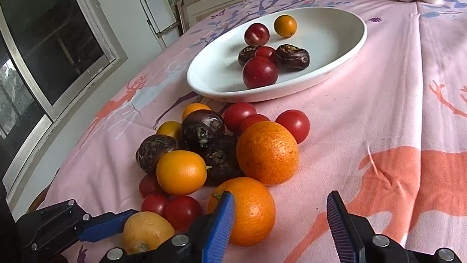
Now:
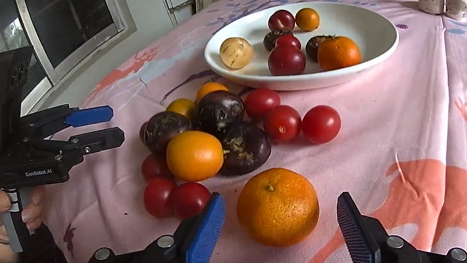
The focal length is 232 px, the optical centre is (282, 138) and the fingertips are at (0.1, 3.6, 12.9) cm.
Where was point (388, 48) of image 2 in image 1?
[356, 44]
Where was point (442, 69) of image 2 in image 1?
[416, 55]
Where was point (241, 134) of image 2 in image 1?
[221, 147]
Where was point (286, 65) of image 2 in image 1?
[258, 77]
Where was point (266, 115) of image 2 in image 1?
[243, 127]
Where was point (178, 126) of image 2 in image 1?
[165, 147]
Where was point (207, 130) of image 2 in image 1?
[191, 148]
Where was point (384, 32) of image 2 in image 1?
[352, 29]
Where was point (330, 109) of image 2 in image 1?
[297, 112]
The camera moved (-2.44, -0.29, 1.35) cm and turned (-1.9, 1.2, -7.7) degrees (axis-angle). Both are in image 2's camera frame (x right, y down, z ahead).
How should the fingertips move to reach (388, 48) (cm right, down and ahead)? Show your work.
Match in image 1: (356, 44)
Lens distortion: too large to triangulate
Depth ≈ 21.9 cm
Right of the camera ≈ 11.6 cm
Down from the camera ≈ -9.8 cm
Offset = (right, down, depth) − fingertips = (11.6, -9.8, 21.9) − (0.1, 3.6, 12.9) = (11.5, -13.4, 9.0) cm
Between the fingers? no
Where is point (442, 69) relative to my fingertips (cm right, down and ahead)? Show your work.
Match in image 1: (416, 55)
Lens distortion: too large to triangulate
Depth ≈ 22.8 cm
Right of the camera ≈ 20.0 cm
Down from the camera ≈ -8.6 cm
Offset = (right, down, depth) − fingertips = (20.0, -8.6, 22.8) − (0.1, 3.6, 12.9) = (19.9, -12.2, 9.9) cm
Between the fingers? no
